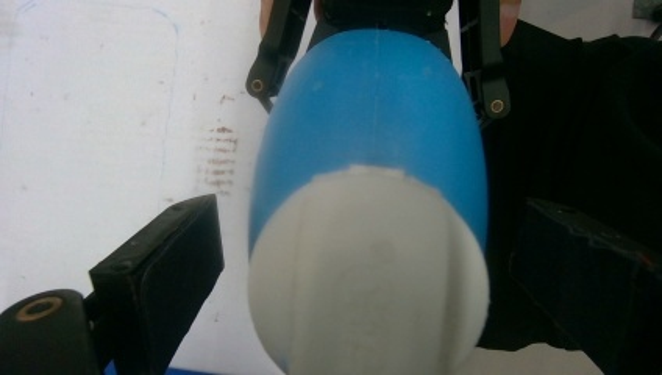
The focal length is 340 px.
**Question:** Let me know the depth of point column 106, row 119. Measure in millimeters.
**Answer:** approx. 362 mm

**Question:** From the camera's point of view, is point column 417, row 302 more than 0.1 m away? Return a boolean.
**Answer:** false

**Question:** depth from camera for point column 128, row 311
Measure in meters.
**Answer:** approx. 0.065 m

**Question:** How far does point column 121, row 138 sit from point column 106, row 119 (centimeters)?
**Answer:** approx. 2.5 cm

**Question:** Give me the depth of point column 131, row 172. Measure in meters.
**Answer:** approx. 0.364 m

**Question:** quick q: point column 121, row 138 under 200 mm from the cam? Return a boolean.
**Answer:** false

